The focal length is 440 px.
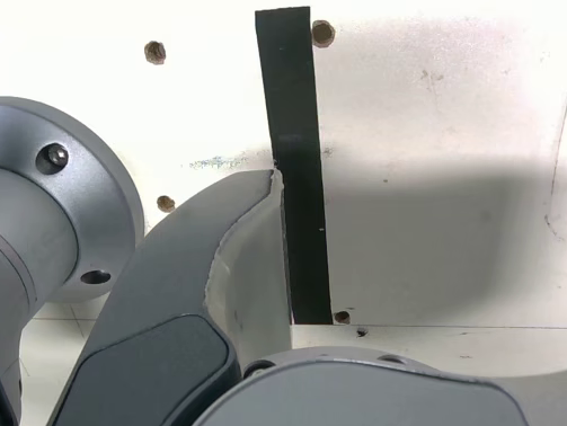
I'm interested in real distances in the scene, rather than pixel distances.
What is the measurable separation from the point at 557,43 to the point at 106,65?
0.167m

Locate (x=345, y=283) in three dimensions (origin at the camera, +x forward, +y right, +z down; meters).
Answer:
(0.214, 0.030, 0.034)

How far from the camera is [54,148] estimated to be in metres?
0.181

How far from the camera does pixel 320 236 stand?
20.3cm

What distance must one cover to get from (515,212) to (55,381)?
0.286 m

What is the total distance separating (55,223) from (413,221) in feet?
0.499

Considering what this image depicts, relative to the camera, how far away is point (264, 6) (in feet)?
0.517

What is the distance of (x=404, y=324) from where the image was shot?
223 mm

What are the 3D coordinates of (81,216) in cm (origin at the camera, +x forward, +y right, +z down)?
(18.9, -8.8, 0.2)

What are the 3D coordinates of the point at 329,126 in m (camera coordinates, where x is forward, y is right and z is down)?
(0.177, 0.018, -0.034)

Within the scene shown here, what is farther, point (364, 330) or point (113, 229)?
point (364, 330)

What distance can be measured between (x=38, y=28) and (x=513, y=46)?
178mm

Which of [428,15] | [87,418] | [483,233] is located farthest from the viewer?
[483,233]

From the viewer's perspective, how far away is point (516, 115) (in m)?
0.166

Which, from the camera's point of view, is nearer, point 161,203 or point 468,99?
point 468,99

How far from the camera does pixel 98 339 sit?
73 mm

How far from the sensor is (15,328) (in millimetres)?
159

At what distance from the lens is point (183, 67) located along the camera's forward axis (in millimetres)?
171

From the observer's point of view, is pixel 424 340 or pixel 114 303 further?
pixel 424 340

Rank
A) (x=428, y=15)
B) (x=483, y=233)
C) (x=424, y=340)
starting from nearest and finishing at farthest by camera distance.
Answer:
1. (x=428, y=15)
2. (x=483, y=233)
3. (x=424, y=340)

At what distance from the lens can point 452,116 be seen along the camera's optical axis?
0.169m

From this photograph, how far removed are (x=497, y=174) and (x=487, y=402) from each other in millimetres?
144

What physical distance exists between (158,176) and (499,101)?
14.3cm
